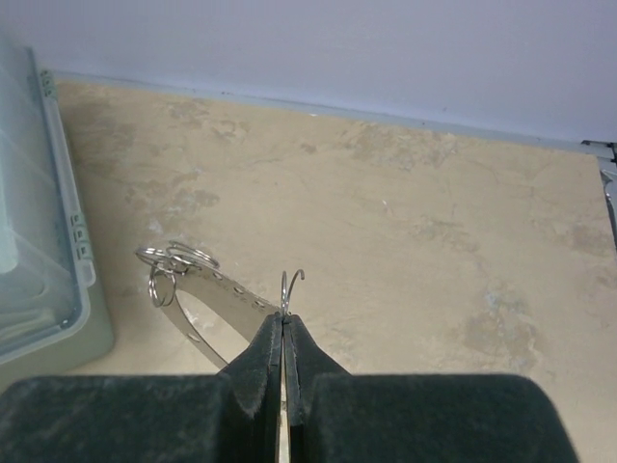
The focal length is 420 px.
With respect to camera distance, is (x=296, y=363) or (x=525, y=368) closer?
(x=296, y=363)

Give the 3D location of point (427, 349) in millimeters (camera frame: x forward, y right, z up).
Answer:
(455, 128, -128)

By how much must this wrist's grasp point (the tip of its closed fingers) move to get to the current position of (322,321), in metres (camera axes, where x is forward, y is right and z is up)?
(0.320, 0.024, -0.072)

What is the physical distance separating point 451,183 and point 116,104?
519 millimetres

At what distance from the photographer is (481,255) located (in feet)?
1.702

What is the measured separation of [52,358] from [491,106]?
63.5cm

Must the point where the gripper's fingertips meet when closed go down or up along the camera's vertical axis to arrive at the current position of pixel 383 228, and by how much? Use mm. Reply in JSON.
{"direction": "up", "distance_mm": 32}

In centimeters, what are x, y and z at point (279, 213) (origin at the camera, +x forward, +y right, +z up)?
(54.2, -3.9, 2.3)

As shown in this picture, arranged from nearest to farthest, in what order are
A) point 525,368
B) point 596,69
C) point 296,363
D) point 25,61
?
point 296,363
point 525,368
point 25,61
point 596,69

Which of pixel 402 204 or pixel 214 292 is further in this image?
pixel 402 204

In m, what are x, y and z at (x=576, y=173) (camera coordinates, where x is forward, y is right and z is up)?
(0.592, 0.371, 0.081)

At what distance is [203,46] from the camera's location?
62.0cm

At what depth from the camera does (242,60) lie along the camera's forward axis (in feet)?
2.066

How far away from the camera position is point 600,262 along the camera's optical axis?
20.37 inches

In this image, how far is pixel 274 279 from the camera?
49.3 centimetres

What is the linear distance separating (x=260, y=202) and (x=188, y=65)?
277 millimetres

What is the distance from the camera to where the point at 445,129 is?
63.1cm

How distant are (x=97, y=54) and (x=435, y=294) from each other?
63.4cm

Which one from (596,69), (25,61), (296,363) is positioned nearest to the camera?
(296,363)

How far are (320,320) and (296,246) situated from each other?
99mm

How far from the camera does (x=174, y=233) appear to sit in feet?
1.715

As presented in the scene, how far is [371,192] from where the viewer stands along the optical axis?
0.564 metres

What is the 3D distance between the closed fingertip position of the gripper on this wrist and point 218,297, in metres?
0.348

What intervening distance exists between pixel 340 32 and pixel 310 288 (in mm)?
344

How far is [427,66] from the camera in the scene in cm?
58.2

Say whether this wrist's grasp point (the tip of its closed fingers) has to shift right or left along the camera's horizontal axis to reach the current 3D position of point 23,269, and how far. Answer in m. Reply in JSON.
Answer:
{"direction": "left", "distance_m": 0.196}

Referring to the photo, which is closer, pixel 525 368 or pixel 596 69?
pixel 525 368
